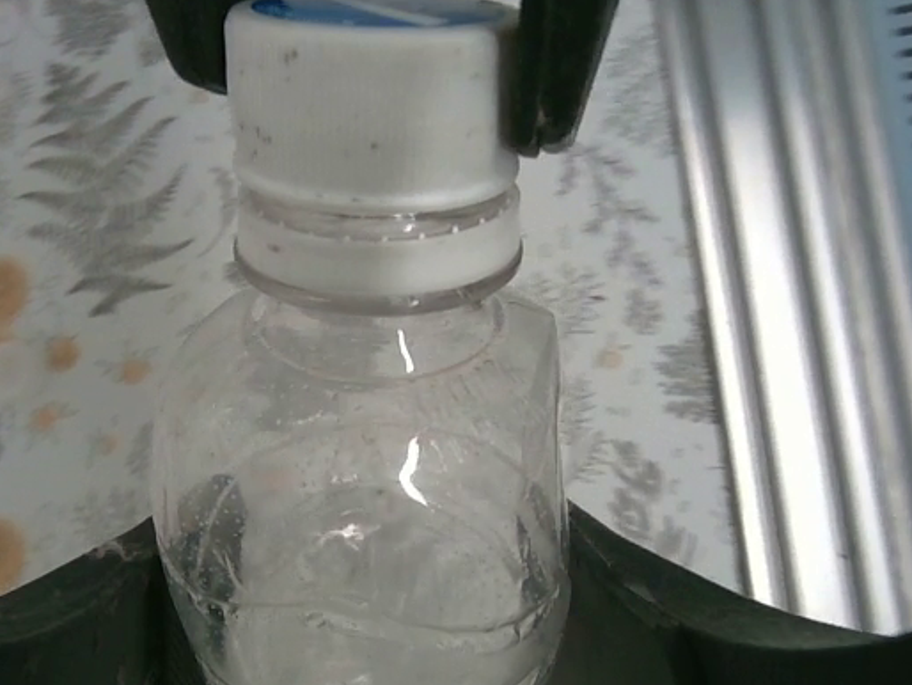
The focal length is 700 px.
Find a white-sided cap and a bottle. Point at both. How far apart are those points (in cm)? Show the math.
White-sided cap: pixel (366, 91), depth: about 5.9 cm
Bottle: pixel (357, 472), depth: about 7.7 cm
Difference across the image: about 3.4 cm
Depth difference = 7.7 - 5.9 = 1.8 cm
Distance = sqrt(difference across the image^2 + depth difference^2) = sqrt(3.4^2 + 1.8^2) = 3.8 cm
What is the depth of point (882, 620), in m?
0.305
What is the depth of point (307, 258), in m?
0.071
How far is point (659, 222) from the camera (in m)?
0.337
